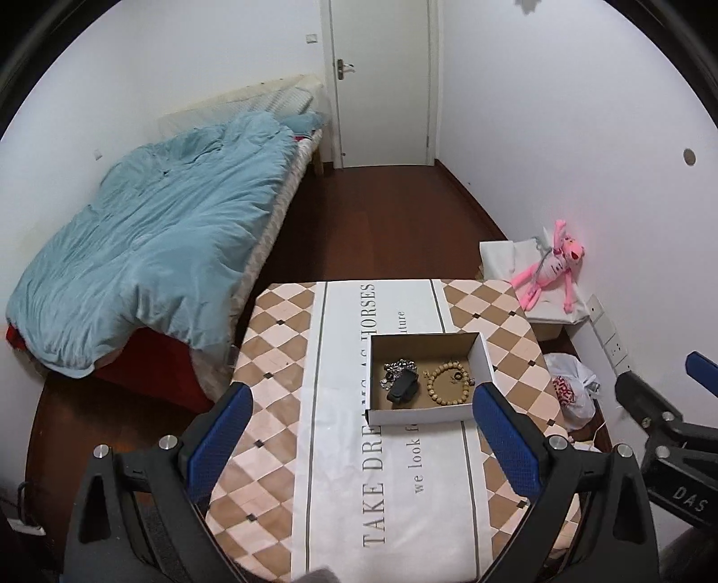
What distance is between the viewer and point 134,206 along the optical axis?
2.861 feet

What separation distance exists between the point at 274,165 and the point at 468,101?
140.4cm

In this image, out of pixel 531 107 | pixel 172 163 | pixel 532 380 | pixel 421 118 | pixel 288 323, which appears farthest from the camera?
pixel 421 118

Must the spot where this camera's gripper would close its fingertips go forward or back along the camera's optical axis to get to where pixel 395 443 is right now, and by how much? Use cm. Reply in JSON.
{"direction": "forward", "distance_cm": 23.0}

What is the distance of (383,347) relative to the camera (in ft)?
1.41

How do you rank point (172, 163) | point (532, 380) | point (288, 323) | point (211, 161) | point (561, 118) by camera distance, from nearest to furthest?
point (532, 380) → point (288, 323) → point (561, 118) → point (211, 161) → point (172, 163)

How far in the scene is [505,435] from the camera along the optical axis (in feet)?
0.26

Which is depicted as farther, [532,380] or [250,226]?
[250,226]

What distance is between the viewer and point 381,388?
1.386 ft

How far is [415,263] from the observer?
1338 mm

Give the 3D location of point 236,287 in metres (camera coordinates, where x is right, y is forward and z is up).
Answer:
(-0.276, 0.566, 0.039)

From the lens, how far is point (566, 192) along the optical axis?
2.523 ft

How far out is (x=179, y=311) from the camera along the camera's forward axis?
0.43m

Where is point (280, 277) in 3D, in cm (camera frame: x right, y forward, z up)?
(-39.7, 131.0, 13.6)

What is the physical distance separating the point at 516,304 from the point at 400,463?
0.41m

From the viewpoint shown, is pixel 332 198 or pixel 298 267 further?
pixel 332 198

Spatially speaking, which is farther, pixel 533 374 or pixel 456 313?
pixel 456 313

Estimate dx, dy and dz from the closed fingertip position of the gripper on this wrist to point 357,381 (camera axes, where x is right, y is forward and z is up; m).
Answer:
(-0.005, 0.303, -0.089)

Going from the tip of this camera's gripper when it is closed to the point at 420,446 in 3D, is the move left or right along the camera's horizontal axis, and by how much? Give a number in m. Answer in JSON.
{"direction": "right", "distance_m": 0.086}

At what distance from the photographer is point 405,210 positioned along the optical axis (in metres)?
1.73

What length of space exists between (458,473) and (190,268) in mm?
576

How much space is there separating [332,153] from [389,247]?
1374mm

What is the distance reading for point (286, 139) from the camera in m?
1.18

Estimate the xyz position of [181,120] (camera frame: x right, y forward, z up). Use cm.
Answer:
(-156.8, 160.1, 160.8)

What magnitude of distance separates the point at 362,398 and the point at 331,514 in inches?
7.35

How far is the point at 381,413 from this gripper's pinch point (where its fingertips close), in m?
0.23

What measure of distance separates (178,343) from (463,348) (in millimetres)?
546
